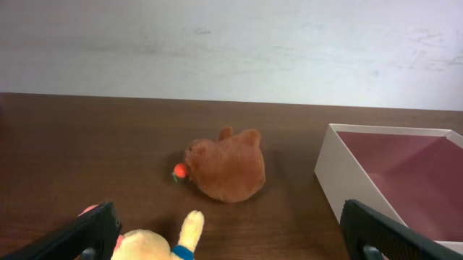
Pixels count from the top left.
Would a rightward swipe starting at the brown plush toy located at (224,168), as seen by the camera, head toward the yellow plush toy located at (143,245)?
(1) yes
(2) no
(2)
Would pushing the yellow plush toy located at (143,245) away from the brown plush toy located at (224,168) send it rightward in this image?
(1) no
(2) yes
(1)
If the yellow plush toy located at (143,245) were picked up and set down right beside the brown plush toy located at (224,168), would it have moved mostly toward the camera or away from the camera?
(1) toward the camera
(2) away from the camera
(2)
